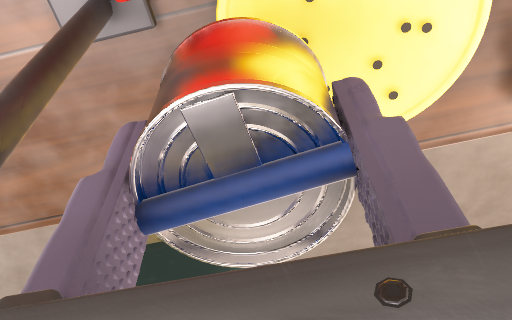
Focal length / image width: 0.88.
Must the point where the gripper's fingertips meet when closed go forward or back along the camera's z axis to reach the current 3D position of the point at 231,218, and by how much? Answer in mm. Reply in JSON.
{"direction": "back", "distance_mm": 19}

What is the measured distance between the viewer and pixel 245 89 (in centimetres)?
10.7

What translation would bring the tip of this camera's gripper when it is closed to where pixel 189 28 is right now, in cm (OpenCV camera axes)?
(-4.0, -7.5, 14.5)

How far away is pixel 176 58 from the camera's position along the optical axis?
0.147 m

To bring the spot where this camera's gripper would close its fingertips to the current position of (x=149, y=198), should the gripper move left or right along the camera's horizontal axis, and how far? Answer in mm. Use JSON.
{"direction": "left", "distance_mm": 26}

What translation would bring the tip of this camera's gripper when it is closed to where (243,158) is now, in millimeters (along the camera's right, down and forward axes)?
(1, 11, -33)

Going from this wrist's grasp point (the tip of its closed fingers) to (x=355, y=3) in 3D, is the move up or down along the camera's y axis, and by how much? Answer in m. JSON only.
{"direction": "up", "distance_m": 0.075}

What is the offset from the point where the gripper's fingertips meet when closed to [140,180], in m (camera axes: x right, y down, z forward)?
(-0.028, 0.017, -0.027)

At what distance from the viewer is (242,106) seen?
113 mm

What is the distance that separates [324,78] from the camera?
0.527 feet

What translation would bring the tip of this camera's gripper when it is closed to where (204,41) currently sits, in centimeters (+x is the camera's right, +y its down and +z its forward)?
(-1.2, -2.5, -1.2)

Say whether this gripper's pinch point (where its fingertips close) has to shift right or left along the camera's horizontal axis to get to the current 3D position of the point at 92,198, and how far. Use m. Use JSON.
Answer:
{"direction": "left", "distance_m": 0.038}

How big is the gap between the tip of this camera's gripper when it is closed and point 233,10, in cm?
12.0

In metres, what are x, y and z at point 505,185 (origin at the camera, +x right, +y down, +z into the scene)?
(0.743, 0.076, 1.347)

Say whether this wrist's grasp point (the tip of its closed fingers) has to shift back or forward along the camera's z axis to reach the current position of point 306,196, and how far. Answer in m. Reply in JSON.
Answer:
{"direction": "back", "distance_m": 0.023}

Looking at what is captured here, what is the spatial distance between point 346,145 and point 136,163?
0.054 m

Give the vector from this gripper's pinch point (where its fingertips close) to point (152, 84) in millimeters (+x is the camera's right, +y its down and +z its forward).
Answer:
(-69, -42, 167)

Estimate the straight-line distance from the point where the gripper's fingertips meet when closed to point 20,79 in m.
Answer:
0.093

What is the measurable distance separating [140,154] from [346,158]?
54mm

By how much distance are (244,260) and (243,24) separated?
7.5 cm
